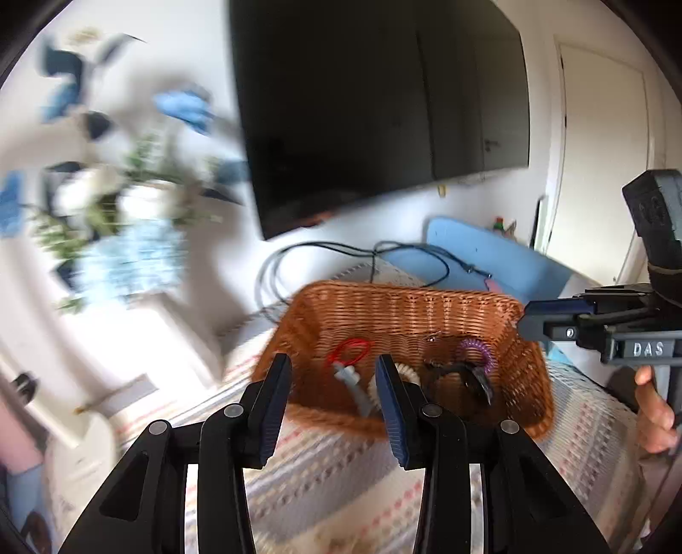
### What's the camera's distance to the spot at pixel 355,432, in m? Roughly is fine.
approx. 0.19 m

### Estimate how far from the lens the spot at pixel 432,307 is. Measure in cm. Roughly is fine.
approx. 32 cm

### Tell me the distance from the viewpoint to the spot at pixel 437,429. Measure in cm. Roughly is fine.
approx. 7 cm

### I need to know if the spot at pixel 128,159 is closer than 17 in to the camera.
yes

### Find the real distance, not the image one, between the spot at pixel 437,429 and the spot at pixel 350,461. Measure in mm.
approx. 202 mm

